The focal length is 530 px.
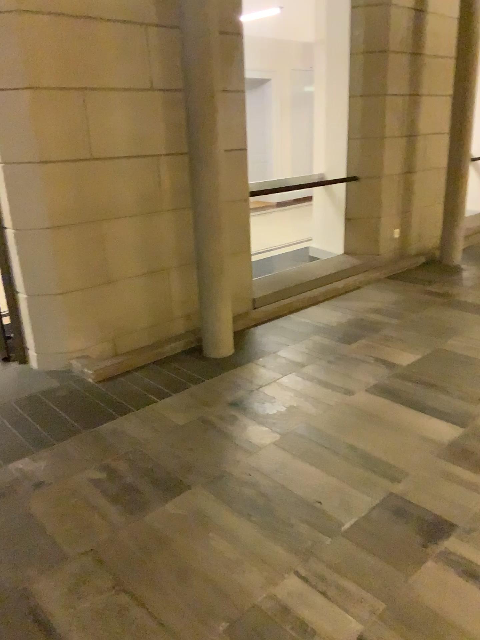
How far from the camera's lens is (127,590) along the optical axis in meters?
1.77

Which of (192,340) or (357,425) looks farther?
(192,340)

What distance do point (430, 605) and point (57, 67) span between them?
3152mm

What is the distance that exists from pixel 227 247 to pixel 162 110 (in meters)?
1.03

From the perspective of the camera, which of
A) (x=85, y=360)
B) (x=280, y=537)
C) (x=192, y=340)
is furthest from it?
(x=192, y=340)

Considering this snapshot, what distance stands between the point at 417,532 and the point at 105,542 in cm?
117

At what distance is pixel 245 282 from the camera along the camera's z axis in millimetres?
4195

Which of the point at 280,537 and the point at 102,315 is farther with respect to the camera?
the point at 102,315

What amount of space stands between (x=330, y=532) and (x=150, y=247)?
2371 millimetres

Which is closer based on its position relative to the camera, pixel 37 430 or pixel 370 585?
pixel 370 585

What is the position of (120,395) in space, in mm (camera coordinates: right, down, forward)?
(-698, 481, 3109)

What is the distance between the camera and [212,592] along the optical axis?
1.75 metres

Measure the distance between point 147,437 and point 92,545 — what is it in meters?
0.74

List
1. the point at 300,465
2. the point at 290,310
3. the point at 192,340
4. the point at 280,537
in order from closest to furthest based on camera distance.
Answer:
1. the point at 280,537
2. the point at 300,465
3. the point at 192,340
4. the point at 290,310

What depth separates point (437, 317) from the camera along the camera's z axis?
4.15 m

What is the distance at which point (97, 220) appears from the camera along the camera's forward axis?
3.41m

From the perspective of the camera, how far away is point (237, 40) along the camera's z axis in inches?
157

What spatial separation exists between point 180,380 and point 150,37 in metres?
2.17

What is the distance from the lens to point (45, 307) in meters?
3.40

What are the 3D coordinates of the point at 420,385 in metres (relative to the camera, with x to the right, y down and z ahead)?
(1.06, 0.42, 3.11)

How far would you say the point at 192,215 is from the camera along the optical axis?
368 centimetres

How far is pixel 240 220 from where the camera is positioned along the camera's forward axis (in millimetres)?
4016

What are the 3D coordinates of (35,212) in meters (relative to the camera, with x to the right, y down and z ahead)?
(-1.23, -0.60, 3.18)
